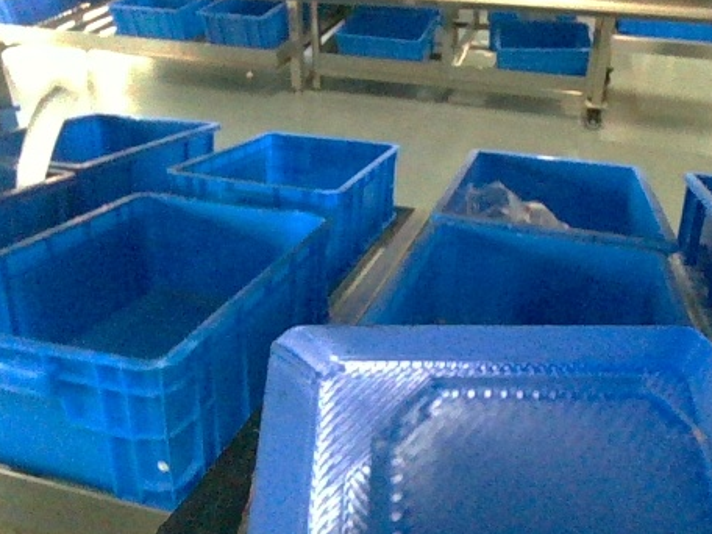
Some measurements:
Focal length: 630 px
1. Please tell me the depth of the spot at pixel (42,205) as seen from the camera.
Depth: 1.010 metres.
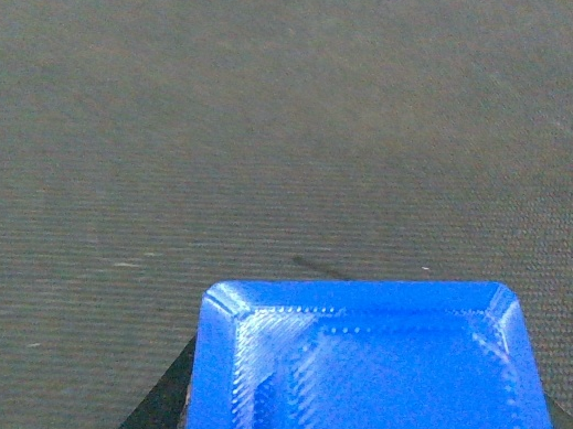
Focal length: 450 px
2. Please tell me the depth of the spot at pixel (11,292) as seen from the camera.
Depth: 0.153 metres.
